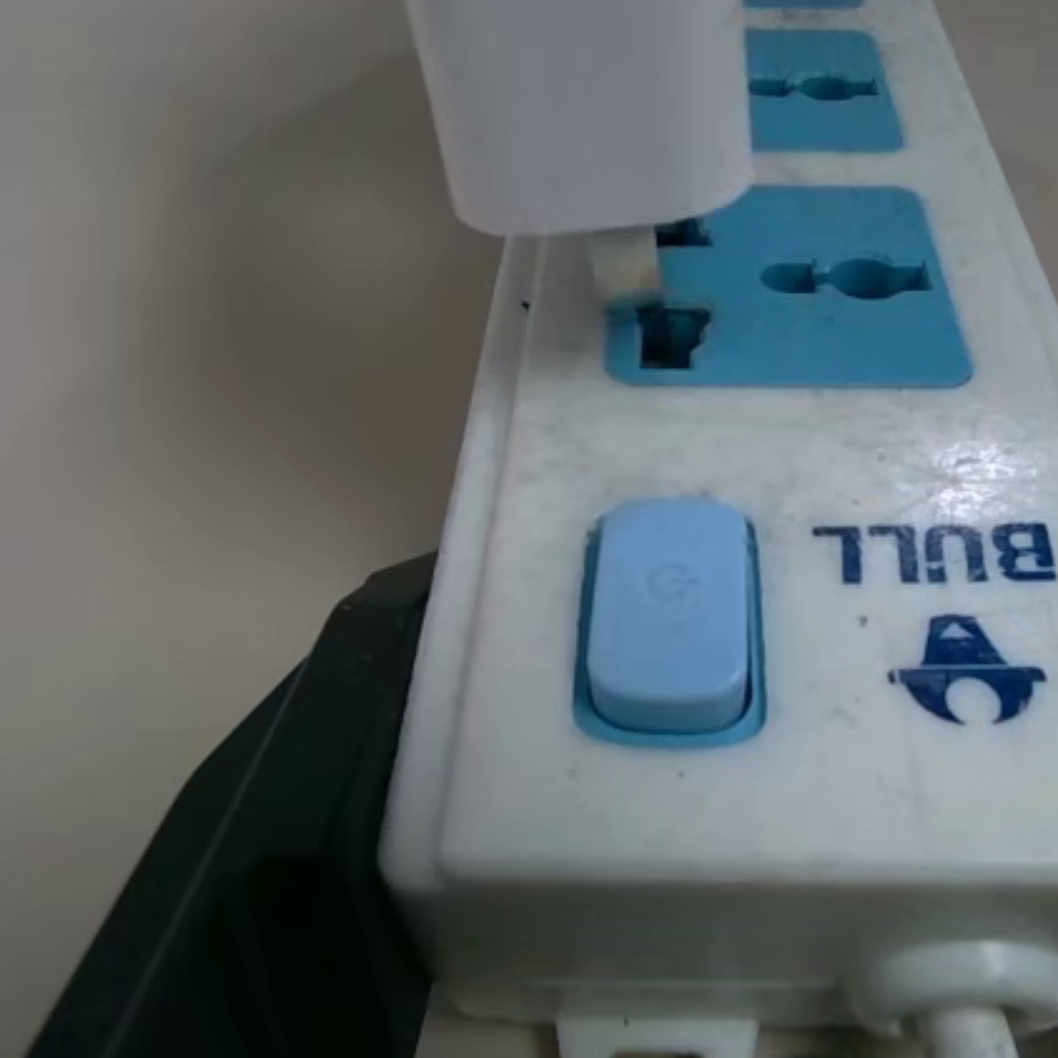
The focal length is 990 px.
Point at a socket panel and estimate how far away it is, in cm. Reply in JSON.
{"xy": [823, 287], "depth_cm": 9.6}
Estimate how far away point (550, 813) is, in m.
0.06
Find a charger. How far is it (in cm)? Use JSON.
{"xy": [575, 66], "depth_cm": 6.6}
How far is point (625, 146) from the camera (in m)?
0.07
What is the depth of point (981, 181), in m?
0.11
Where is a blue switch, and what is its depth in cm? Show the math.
Pixel: (668, 618)
Edges: (670, 497), (670, 745)
Span in pixels = 745 − 497 = 248 px
Actual span ≈ 1.8 cm
Depth = focal length × actual span ÷ span in pixels = 990 × 1.8 ÷ 248 = 7.2 cm
